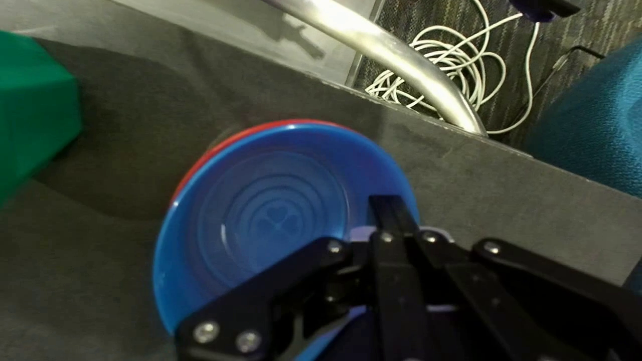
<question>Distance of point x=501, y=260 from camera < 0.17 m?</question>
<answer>Yes.</answer>
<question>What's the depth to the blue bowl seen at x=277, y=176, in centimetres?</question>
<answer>19.7 cm.</answer>
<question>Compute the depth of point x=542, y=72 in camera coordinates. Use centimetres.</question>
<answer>120.2 cm.</answer>
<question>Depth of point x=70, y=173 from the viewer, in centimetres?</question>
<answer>19.5 cm.</answer>
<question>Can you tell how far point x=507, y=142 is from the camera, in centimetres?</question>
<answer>127.2 cm.</answer>
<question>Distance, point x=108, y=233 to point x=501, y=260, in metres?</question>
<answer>0.201 m.</answer>
